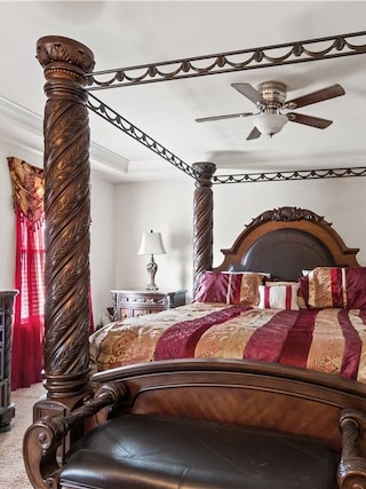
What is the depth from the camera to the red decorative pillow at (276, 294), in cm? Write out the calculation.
Edge pixels: (259, 297), (298, 297)
Real size across the line of sight ≈ 33.9 cm
Apparent size = 298 − 259 = 39 px
Focal length ≈ 370 px
Distance from the camera = focal length × real size ÷ apparent size = 370 × 33.9 ÷ 39 = 321.6 cm
